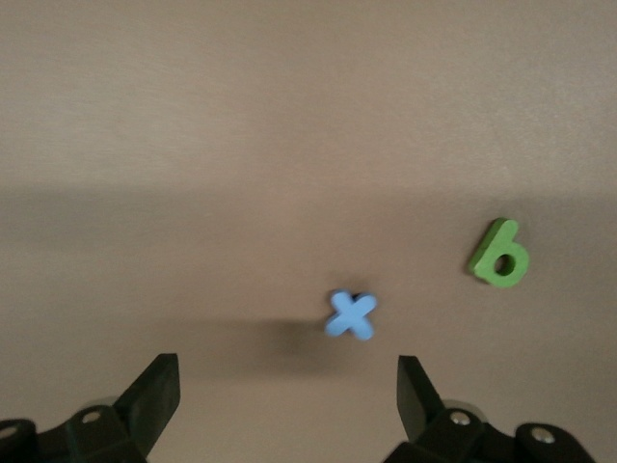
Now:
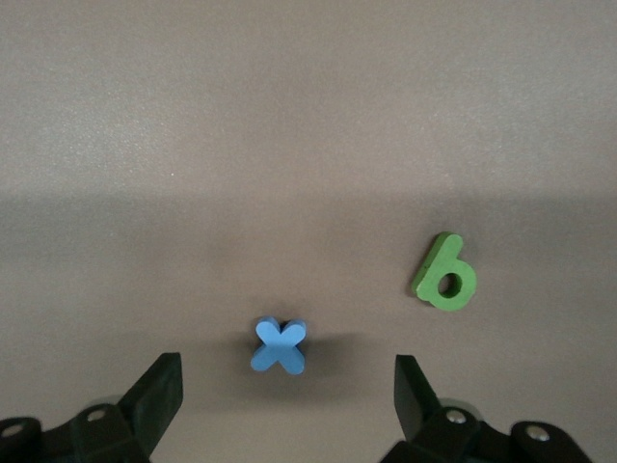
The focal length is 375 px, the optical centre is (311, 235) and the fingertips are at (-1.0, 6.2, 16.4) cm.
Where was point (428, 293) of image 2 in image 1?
[485, 271]
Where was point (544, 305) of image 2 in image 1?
[588, 285]
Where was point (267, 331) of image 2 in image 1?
[341, 301]
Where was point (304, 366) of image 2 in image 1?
[372, 332]
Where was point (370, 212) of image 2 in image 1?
[434, 199]
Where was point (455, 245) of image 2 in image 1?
[511, 229]
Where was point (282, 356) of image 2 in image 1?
[353, 323]
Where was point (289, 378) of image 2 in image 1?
[358, 343]
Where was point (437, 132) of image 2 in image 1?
[497, 129]
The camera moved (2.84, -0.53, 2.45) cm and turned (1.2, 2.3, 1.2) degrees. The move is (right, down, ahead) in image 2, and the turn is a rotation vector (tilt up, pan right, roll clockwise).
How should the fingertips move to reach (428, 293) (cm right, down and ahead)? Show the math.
Same point in image 1: (485, 271)
Lens distortion: small
Corrected for the turn = (485, 271) rotated by (-1.2, -2.3, -1.2) degrees = (468, 275)
Disparity in x = 468 - 428 = 40 px
Pixels from centre = 468 - 311 = 157 px
Depth = (focal length * move right - pixels from centre * move ahead) / disparity = (375 * 2.84 - 157 * 2.45) / 40 = (1065 - 384.65) / 40 = 680.35 / 40 = 17.0 cm
Right of the camera = (x - centre x) * depth / focal length = (428 - 311) * 17.0 / 375 = 5.3 cm
Down from the camera = (y - centre y) * depth / focal length = (293 - 235) * 17.0 / 375 = 2.6 cm
From the fingertips = (right, down, depth) - fingertips = (5.3, 2.6, 17.0) - (-1.0, 6.2, 16.4) = (6.3, -3.6, 0.6) cm
Between the fingers? no
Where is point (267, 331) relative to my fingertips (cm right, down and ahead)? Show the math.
Same point in image 1: (341, 301)
Lens distortion: small
Corrected for the turn = (341, 301) rotated by (-1.2, -2.3, -1.2) degrees = (327, 308)
Disparity in x = 327 - 267 = 60 px
Pixels from centre = 327 - 311 = 16 px
Depth = (focal length * move right - pixels from centre * move ahead) / disparity = (375 * 2.84 - 16 * 2.45) / 60 = (1065 - 39.2) / 60 = 1025.8 / 60 = 17.1 cm
Right of the camera = (x - centre x) * depth / focal length = (267 - 311) * 17.1 / 375 = -2.0 cm
Down from the camera = (y - centre y) * depth / focal length = (331 - 235) * 17.1 / 375 = 4.4 cm
From the fingertips = (right, down, depth) - fingertips = (-2.0, 4.4, 17.1) - (-1.0, 6.2, 16.4) = (-1.0, -1.8, 0.7) cm
Between the fingers? no
